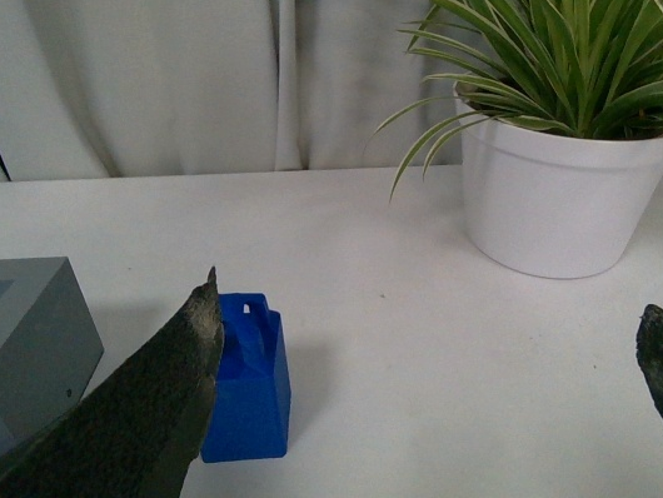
Question: how far is the round white pot at (559, 198) in front of gripper along the direction its pointing
[a] 124 mm
[b] 452 mm
[c] 237 mm
Answer: c

Question: With respect to the gripper, is the leafy green striped plant at (579, 10) located on the left or on the right?
[a] right
[b] left
Answer: a

Question: Along the line the hand is pointing, how far ahead of the fingertips does the leafy green striped plant at (579, 10) lie?
[a] 261 mm
[b] 516 mm
Answer: a

Question: how much up/down does the arm need to go, in the gripper's own frame, to face the leafy green striped plant at (579, 10) straight on
Answer: 18 mm up

Question: Work out how far left or right the round white pot at (559, 198) is from the claw.
[a] 121 mm to the left
[b] 121 mm to the right
Answer: b

